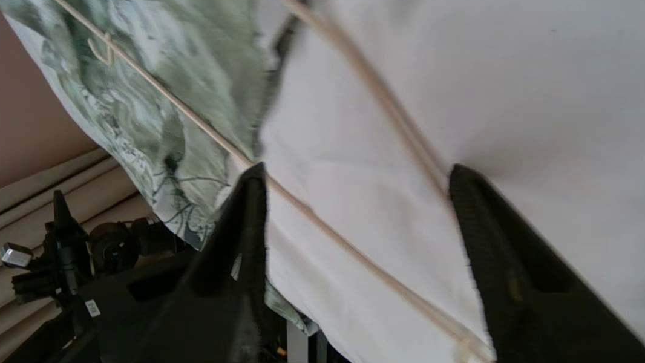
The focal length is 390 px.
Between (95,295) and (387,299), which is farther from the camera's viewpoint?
(95,295)

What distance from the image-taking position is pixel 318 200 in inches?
7.65

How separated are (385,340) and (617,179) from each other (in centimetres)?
16.8

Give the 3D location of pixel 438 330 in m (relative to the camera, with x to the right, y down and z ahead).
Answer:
(0.058, 0.075, 0.191)

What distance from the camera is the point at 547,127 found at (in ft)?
0.344

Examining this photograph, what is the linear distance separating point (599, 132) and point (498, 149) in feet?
0.084

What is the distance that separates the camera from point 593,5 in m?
0.084

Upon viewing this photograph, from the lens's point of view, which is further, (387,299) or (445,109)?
(387,299)

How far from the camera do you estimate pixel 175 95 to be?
23.0cm

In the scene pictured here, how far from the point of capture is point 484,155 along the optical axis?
119mm

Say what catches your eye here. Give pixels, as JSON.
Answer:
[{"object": "shirt", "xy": [184, 63]}]

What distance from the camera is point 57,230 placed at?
66.6 cm

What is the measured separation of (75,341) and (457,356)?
0.470 m

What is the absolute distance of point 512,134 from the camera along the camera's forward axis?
0.111 meters

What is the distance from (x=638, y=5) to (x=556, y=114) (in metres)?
0.029

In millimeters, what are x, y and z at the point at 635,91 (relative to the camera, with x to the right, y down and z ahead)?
(73, -21, 89)

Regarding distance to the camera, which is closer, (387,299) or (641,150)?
(641,150)

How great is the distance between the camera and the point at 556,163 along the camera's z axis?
0.357ft
